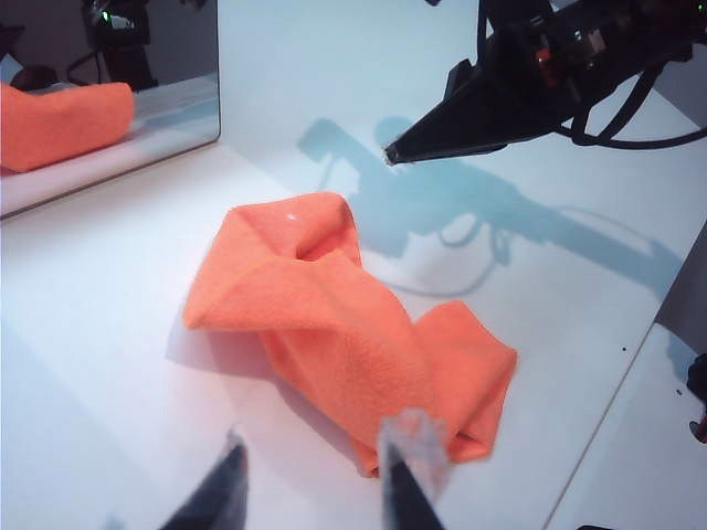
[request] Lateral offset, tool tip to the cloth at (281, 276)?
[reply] 1.3 inches to the left
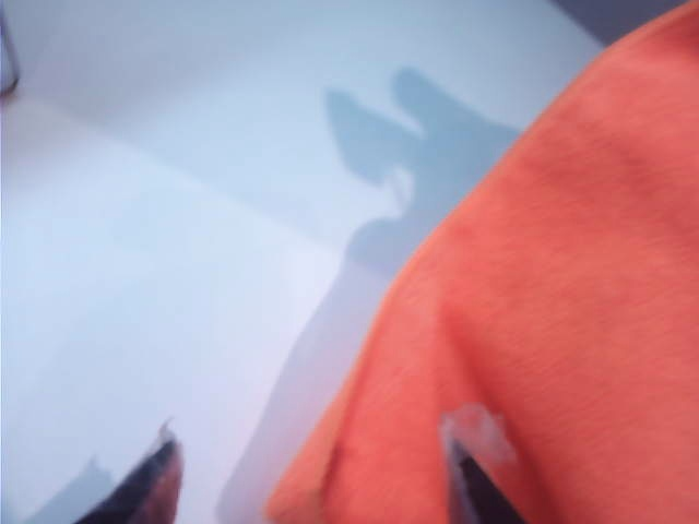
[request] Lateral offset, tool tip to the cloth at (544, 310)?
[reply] 2.7 inches to the right
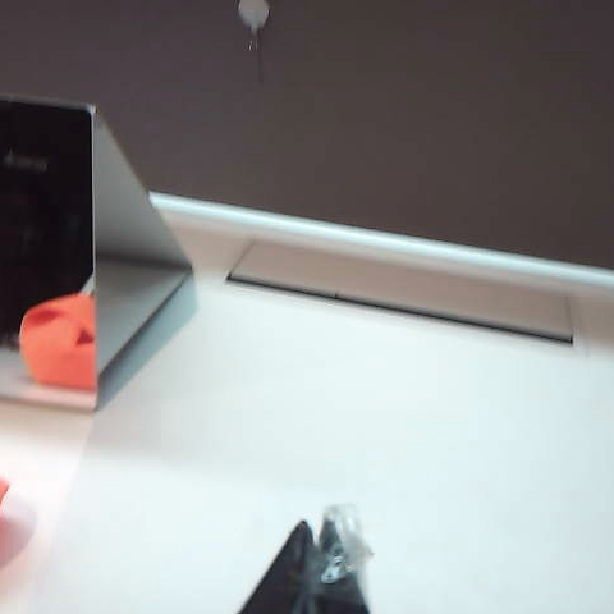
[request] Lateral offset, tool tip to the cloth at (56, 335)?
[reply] 9.2 inches to the left
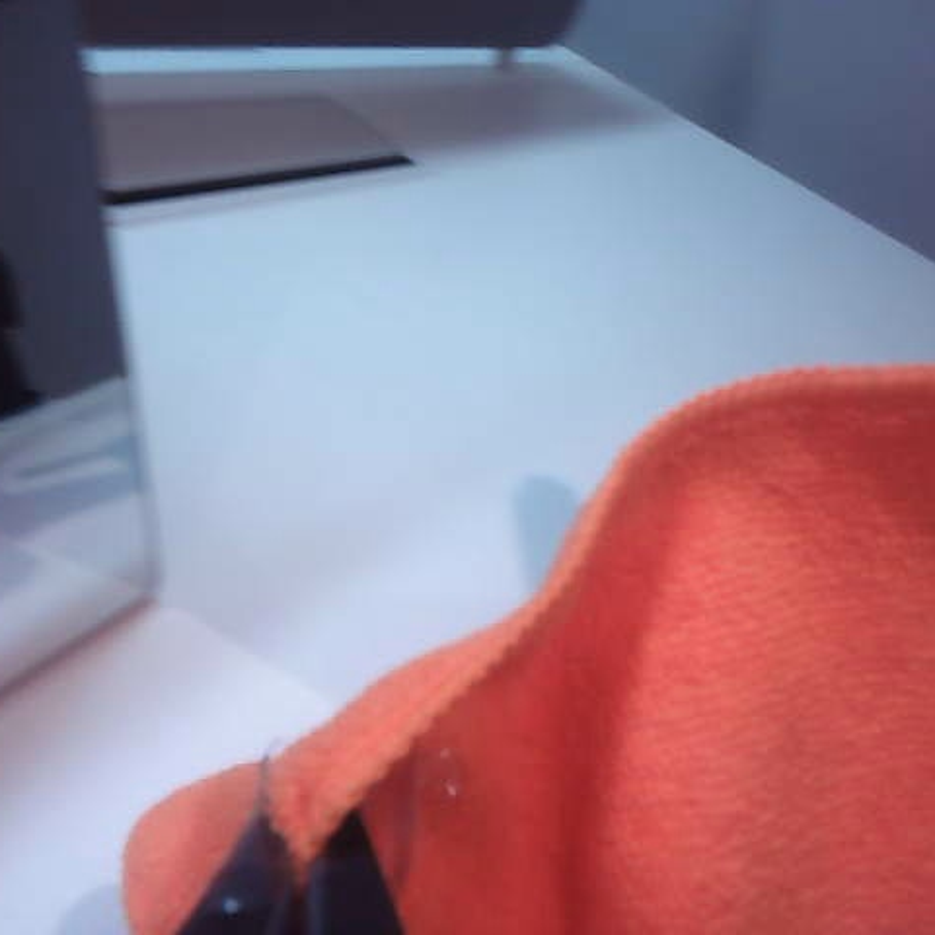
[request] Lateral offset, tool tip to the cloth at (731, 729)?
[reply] 2.3 inches to the right
